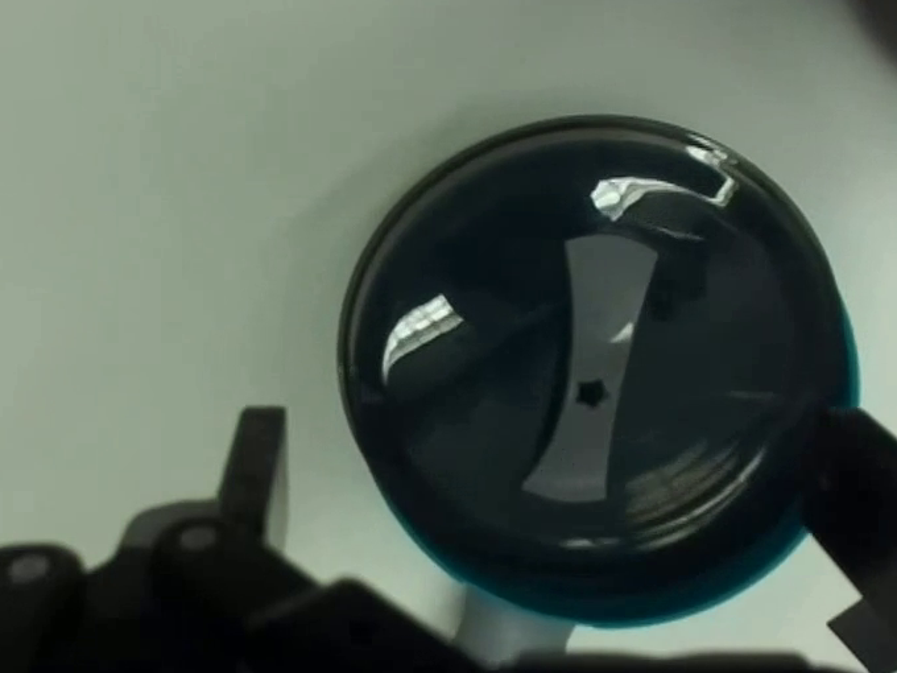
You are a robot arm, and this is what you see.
Input: Can you tell me if the dark glossy lid is narrow enough for a gripper that opens to 20 cm? Write 1 for yes and 0 for no.
Output: 1
Input: Which horizontal direction should the dark glossy lid be moved so that it is in the centre of the image, not off to one side?
Output: left
